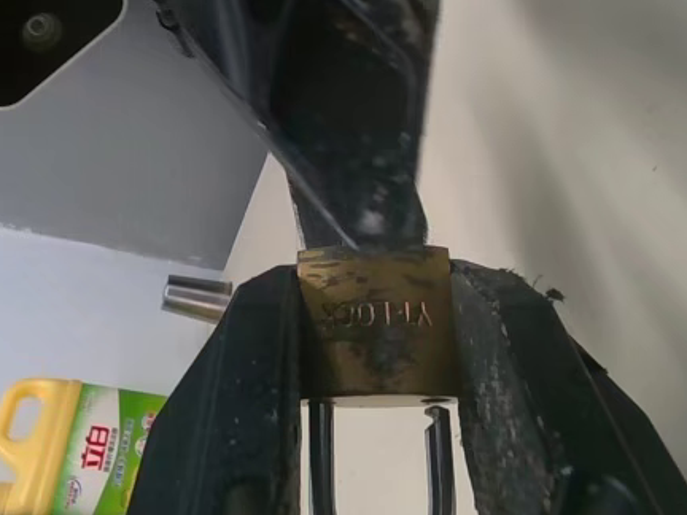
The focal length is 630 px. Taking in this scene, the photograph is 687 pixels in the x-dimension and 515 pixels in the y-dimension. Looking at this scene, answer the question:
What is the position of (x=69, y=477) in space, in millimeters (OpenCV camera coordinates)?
(-297, 239, 675)

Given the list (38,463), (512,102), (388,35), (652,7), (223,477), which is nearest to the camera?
(223,477)

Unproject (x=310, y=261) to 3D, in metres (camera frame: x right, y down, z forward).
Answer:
(-0.005, 0.000, 0.095)

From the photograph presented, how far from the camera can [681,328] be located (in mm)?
144

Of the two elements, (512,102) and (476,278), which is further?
(512,102)

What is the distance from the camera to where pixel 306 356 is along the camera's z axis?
0.298 feet

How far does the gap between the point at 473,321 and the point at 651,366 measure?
8.7cm

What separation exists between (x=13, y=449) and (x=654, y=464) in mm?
763

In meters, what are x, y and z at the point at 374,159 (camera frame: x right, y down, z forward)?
(0.004, -0.015, 0.093)

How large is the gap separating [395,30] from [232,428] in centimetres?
5.8

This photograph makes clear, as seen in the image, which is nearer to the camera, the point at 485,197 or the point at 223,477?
the point at 223,477

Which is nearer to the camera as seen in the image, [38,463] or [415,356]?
[415,356]

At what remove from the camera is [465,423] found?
0.292 ft

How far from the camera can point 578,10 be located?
0.20m

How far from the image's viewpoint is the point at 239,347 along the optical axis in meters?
0.07

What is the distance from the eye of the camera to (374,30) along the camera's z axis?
0.09 meters

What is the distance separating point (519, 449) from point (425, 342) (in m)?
0.03

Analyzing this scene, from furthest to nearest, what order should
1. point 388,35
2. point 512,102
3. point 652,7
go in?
point 512,102 > point 652,7 > point 388,35

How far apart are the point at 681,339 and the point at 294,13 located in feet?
0.37

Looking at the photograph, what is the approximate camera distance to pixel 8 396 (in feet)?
2.35

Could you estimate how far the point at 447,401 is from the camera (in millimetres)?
95

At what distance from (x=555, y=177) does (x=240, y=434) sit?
16.1 cm

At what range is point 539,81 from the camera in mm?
216
